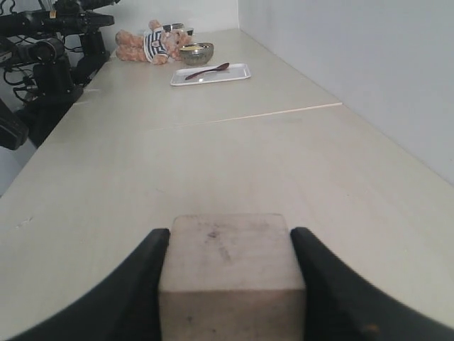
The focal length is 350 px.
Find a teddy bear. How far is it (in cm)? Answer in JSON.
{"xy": [152, 44], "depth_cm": 152.2}
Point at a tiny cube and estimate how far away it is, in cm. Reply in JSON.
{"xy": [230, 263], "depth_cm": 9.4}
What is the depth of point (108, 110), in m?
0.976
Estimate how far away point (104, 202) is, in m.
0.569
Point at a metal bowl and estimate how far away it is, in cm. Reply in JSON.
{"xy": [197, 52], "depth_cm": 138.4}
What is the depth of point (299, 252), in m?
0.099
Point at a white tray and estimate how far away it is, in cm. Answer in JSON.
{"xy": [211, 73], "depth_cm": 122.4}
